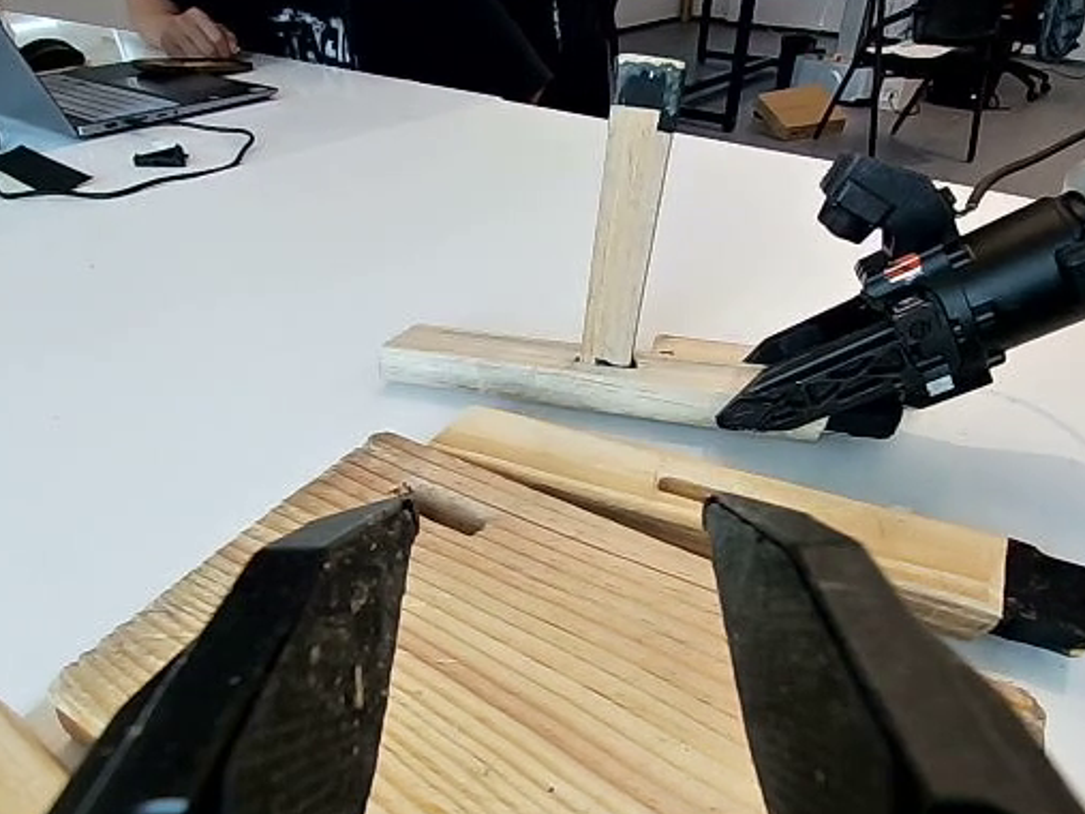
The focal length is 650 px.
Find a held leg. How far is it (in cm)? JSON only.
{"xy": [501, 365], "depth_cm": 32.1}
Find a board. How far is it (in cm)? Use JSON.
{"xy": [525, 690], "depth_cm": 18.2}
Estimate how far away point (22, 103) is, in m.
0.645
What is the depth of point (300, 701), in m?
0.064
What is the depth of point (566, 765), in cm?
16.6
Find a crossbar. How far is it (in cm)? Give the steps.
Location: (628, 215)
Edge pixels: (600, 207), (656, 217)
Apparent size = sqrt((656 - 600)**2 + (217 - 207)**2) = 57 px
True size ~ 2.5 cm
Distance = focal length * true size / apparent size = 650 * 2.5 / 57 = 28.5 cm
